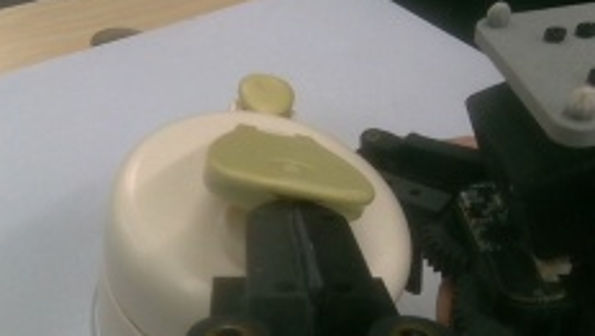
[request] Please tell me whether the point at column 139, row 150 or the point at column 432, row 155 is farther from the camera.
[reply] point at column 432, row 155
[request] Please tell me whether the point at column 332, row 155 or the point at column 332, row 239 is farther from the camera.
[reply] point at column 332, row 155
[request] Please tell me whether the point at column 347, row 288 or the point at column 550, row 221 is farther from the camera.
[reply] point at column 550, row 221
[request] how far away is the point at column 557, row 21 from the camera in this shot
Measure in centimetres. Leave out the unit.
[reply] 14.1
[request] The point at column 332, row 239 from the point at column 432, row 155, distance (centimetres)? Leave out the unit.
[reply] 10.6
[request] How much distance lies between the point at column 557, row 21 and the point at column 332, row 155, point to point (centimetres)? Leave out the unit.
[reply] 6.3
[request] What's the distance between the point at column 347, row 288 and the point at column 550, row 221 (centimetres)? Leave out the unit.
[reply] 6.9
